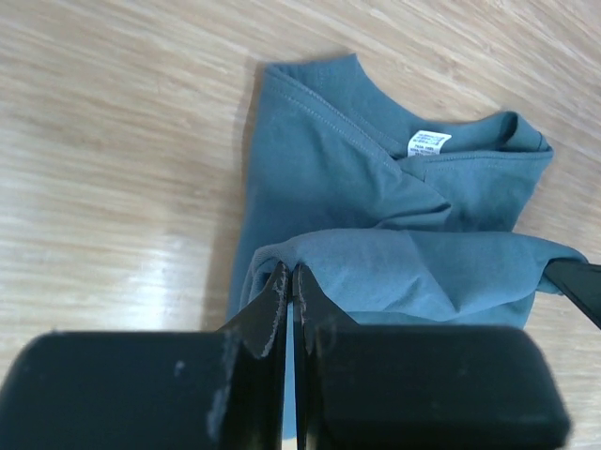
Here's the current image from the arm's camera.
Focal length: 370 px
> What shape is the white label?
It is roughly rectangular.
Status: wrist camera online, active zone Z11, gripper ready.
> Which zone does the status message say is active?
Z11
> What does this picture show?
Black grippers are handling a partly folded blue cloth garment on a light wood-grain surface.
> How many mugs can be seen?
None
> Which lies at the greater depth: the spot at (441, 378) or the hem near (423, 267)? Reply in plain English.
Of the two, the spot at (441, 378) and the hem near (423, 267), the farther is the hem near (423, 267).
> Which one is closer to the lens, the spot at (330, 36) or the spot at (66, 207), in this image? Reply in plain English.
The nearer to the camera, of the spot at (330, 36) and the spot at (66, 207), is the spot at (66, 207).
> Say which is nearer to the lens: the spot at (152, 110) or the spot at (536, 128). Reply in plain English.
Between the spot at (152, 110) and the spot at (536, 128), the one that comes first in depth is the spot at (152, 110).
